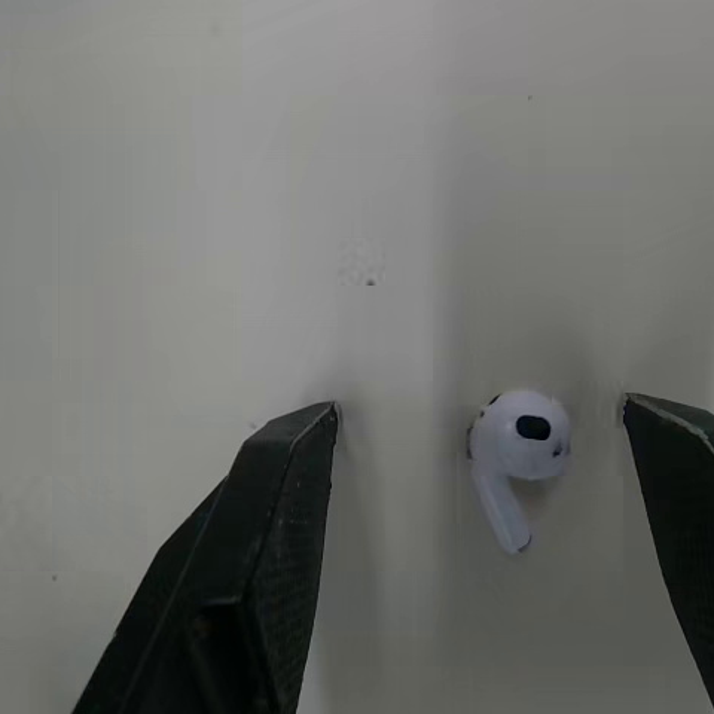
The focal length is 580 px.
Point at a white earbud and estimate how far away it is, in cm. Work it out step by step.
Position in the image: (519, 435)
Endpoints: (486, 514), (542, 395)
Size in the image = sqrt((542 - 486)^2 + (514 - 395)^2) = 132 px
Physical size: about 2.3 cm
Distance from the camera = focal length * physical size / size in the image = 580 * 2.3 / 132 = 10.1 cm
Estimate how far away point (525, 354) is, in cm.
10.2
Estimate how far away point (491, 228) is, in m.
0.098
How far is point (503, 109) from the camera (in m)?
0.094
